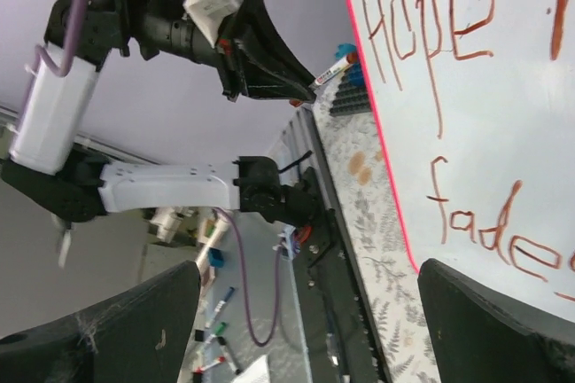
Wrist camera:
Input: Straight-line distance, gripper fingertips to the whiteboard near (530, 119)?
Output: roughly 14.0 centimeters
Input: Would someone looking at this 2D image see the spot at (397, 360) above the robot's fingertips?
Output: no
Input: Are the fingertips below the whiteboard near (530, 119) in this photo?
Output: yes
